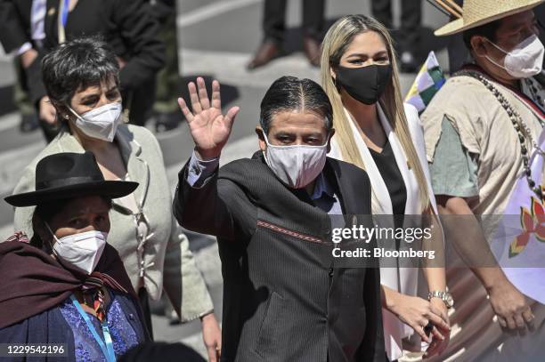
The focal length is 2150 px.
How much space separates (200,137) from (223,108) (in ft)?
34.7

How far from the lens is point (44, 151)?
8172 mm

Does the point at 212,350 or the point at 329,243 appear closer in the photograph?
the point at 329,243

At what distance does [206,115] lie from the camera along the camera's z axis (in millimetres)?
6402

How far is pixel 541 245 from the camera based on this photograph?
8594mm

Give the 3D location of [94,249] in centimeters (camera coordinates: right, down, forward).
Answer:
(-56, 21, 674)

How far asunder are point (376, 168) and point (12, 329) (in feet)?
6.68

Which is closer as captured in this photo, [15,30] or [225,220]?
[225,220]

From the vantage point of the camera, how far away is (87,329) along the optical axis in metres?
6.57

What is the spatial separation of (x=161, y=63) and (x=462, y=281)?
9.96 feet

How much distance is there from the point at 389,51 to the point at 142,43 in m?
3.18

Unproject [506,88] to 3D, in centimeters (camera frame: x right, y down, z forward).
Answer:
(96, -38, 880)

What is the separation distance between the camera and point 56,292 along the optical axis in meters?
6.54

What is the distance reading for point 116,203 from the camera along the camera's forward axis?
8055 mm

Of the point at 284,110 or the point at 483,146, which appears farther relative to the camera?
the point at 483,146

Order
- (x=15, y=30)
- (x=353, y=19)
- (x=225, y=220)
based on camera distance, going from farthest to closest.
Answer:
(x=15, y=30) > (x=353, y=19) > (x=225, y=220)

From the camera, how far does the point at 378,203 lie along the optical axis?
7785 mm

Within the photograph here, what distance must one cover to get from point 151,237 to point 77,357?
1813 mm

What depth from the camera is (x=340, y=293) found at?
7.00m

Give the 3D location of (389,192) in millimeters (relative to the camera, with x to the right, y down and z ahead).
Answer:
(429, 42, 7887)

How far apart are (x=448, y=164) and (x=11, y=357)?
2.70 meters

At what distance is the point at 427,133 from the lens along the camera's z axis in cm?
856

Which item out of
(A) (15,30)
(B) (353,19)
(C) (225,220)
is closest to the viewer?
(C) (225,220)
